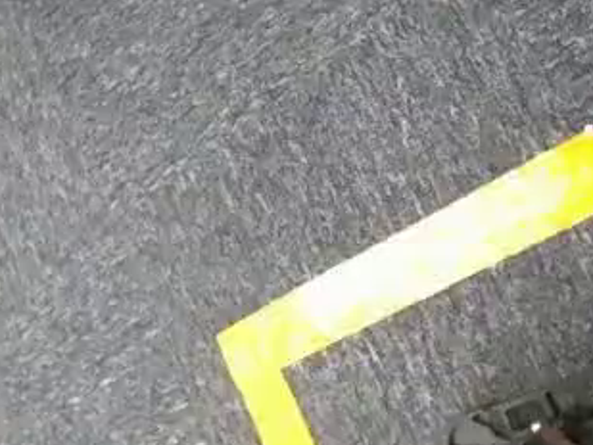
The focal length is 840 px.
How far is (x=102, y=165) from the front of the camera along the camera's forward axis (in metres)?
0.93

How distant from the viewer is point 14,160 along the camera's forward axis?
1.01m

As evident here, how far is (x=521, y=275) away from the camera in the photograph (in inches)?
25.75

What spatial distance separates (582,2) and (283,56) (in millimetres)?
284

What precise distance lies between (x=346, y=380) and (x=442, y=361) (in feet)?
0.32

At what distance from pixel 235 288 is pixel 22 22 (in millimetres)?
443

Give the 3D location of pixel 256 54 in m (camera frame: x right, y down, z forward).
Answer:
(-0.037, -0.162, 0.801)

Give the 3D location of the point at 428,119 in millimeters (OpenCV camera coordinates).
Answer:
(113, -87, 696)

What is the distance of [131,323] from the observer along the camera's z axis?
90.5cm

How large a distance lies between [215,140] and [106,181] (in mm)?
160

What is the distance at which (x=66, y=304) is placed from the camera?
0.97 m

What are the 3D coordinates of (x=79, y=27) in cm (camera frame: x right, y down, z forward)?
(-24.1, -22.0, 94.6)

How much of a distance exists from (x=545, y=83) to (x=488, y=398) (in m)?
0.26

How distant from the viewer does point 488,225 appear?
0.67 meters

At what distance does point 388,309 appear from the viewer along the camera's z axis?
0.72 metres

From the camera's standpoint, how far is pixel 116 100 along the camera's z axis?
0.91 m

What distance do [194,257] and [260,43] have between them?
0.23 metres

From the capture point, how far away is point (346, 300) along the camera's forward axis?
75.0cm
